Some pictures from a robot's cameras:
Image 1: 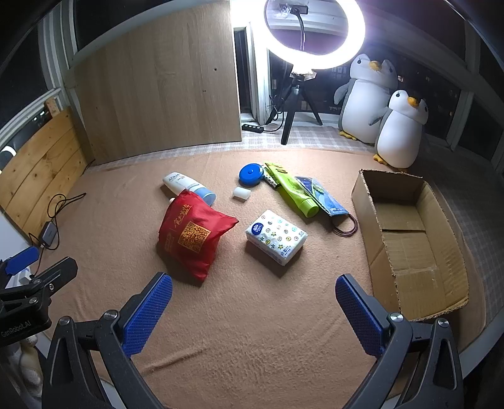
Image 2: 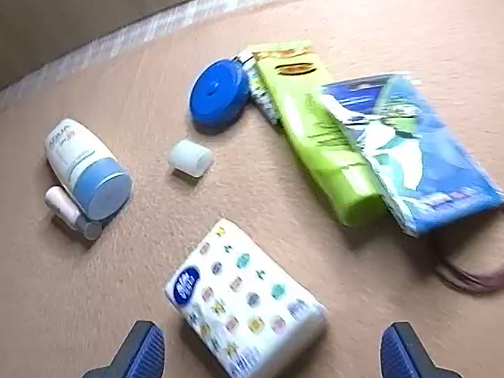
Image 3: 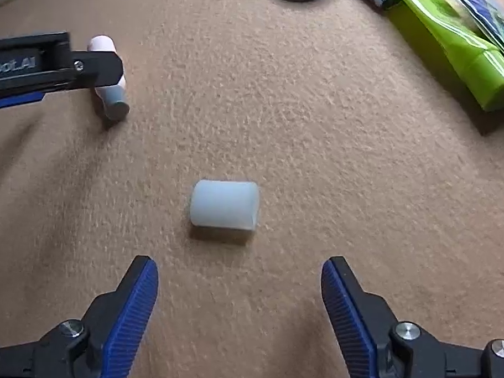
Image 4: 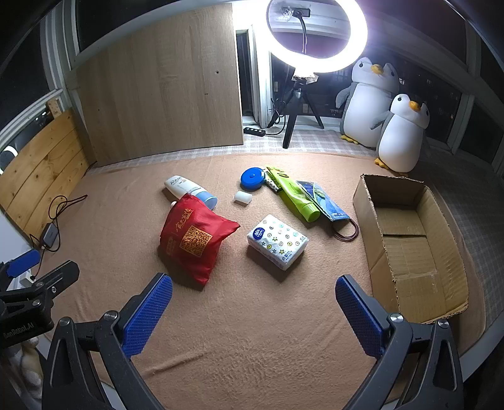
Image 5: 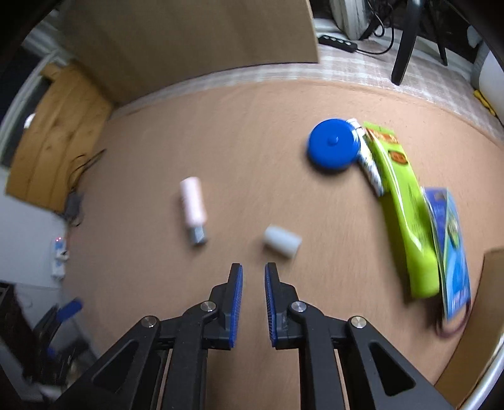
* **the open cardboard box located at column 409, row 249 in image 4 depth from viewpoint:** 10.0 inches
